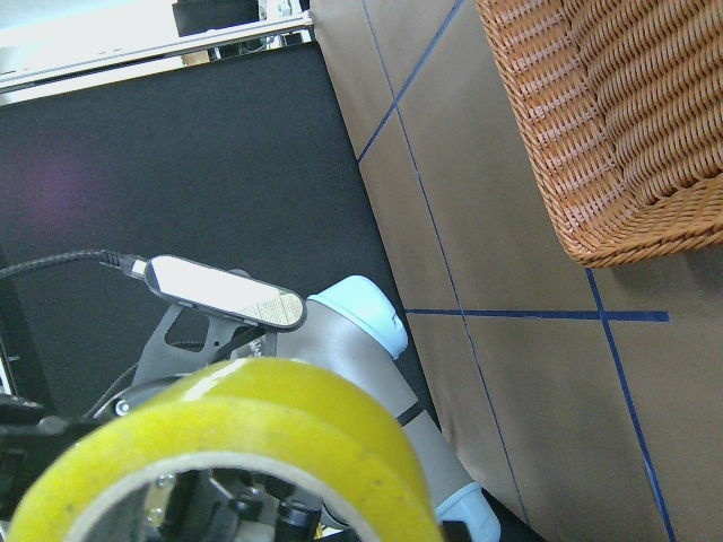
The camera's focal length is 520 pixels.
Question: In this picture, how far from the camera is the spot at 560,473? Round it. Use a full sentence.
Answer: From the lens, the spot at 560,473 is about 75 cm away.

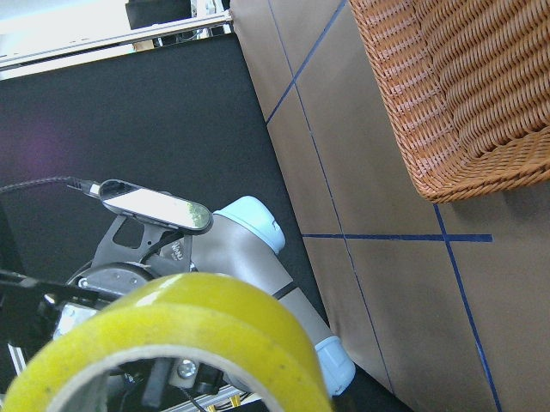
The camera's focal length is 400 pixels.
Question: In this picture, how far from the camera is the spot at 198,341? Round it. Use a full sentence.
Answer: From the lens, the spot at 198,341 is about 10 cm away.

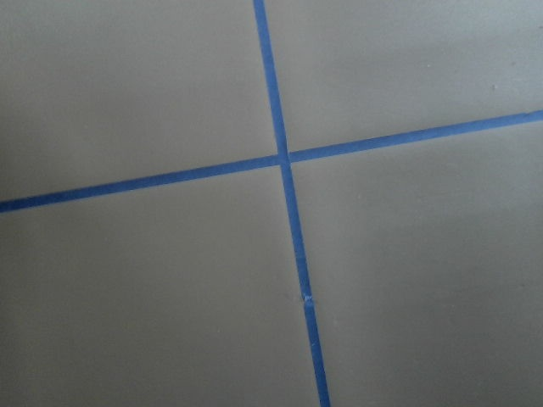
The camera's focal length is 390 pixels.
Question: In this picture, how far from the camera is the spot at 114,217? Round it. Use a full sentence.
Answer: From the lens, the spot at 114,217 is about 37 cm away.

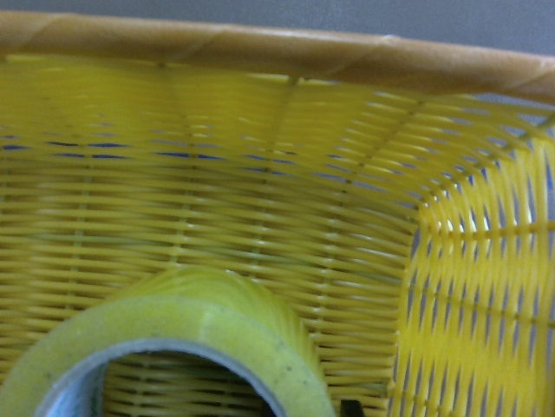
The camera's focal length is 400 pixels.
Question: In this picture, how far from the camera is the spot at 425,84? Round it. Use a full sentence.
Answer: From the lens, the spot at 425,84 is about 11 cm away.

